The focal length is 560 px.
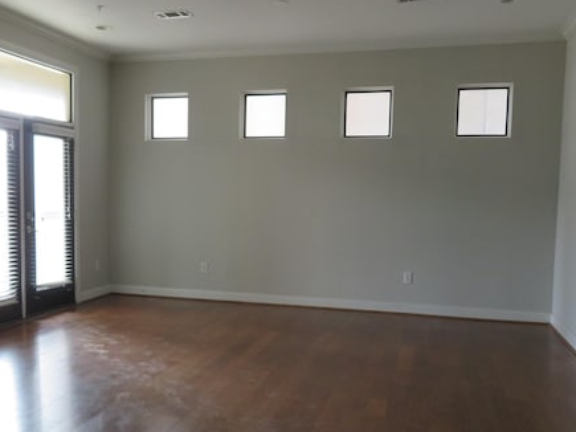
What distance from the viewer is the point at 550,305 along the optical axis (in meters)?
6.12

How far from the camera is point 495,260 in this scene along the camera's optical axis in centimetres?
622

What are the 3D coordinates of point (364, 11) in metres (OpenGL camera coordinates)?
(0.68, 1.83, -5.25)

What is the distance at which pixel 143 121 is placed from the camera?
7.08 meters

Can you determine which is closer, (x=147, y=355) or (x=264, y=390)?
(x=264, y=390)

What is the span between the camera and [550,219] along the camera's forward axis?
6127 millimetres

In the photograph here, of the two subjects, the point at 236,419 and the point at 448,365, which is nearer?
the point at 236,419

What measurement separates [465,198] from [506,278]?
0.97 m

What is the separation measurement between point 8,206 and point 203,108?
262cm

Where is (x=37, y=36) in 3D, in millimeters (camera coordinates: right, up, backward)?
(-2555, 1827, -5706)

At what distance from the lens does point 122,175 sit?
716cm

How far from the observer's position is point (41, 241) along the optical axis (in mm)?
5798

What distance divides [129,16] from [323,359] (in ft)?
12.0

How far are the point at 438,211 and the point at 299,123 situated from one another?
1855mm

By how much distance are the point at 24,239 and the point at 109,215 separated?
1761 mm

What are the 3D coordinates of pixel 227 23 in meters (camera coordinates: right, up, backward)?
(-0.61, 1.89, -5.64)

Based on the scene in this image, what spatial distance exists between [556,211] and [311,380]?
3.59 metres

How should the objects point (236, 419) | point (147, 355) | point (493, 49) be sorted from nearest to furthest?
point (236, 419)
point (147, 355)
point (493, 49)

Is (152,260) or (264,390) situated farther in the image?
(152,260)

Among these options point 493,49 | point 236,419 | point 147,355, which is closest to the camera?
point 236,419

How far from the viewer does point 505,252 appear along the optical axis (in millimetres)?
6198

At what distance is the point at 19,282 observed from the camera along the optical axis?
543cm

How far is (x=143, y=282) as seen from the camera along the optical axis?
7.13 meters
